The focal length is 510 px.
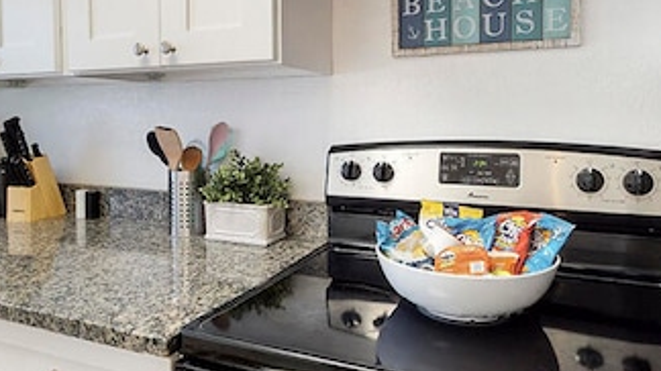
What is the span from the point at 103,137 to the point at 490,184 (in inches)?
52.0

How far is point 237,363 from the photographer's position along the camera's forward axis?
81 cm

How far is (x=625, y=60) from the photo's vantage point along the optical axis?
1144 millimetres

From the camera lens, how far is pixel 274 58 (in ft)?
3.72

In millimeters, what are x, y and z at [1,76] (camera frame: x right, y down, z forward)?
(-990, -333, 1522)

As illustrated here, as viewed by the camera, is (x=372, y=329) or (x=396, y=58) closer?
(x=372, y=329)

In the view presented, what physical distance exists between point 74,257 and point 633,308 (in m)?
1.22

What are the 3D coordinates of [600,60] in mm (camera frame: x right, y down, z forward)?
(625, -293, 1162)

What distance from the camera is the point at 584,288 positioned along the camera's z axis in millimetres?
1071

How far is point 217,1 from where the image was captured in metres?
1.17

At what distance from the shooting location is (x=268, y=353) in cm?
79

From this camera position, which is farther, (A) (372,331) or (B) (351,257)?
(B) (351,257)

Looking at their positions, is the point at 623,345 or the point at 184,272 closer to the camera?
the point at 623,345

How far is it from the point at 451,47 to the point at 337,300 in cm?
69

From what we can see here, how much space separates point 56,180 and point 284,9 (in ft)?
3.90

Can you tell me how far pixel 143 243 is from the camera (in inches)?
56.0

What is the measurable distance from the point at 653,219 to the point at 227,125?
1.13 meters

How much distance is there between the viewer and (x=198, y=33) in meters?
1.19

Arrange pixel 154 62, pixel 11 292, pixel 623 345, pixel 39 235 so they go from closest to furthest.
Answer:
1. pixel 623 345
2. pixel 11 292
3. pixel 154 62
4. pixel 39 235

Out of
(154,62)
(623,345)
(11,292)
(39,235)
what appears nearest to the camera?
(623,345)

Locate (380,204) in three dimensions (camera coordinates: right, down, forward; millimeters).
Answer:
(124, 43, 1289)

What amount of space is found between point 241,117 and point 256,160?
188 millimetres

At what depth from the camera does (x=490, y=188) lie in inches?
46.2
